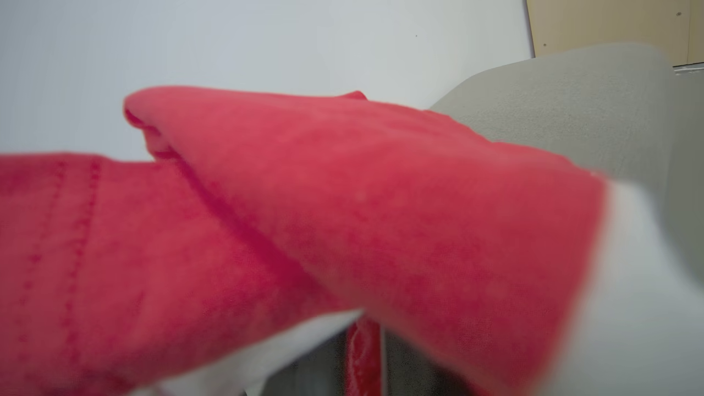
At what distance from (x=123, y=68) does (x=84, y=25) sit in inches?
2.91

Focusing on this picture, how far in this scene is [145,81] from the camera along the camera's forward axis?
44.5cm

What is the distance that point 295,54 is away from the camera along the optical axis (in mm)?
597

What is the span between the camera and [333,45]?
645 mm

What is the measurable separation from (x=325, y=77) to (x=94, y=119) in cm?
45.4

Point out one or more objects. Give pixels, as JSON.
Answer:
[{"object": "shorts", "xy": [330, 220]}]

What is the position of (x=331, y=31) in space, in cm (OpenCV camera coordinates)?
(-5.0, -37.7, 62.1)

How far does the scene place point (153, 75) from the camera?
451mm

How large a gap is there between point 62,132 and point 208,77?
24.3cm

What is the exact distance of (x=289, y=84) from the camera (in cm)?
60.3

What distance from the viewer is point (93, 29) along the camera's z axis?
0.391 meters

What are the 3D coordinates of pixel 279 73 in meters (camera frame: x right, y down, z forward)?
(-0.159, -0.262, 0.584)

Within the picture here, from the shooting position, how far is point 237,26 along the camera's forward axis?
0.511m

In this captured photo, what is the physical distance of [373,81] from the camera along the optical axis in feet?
2.385
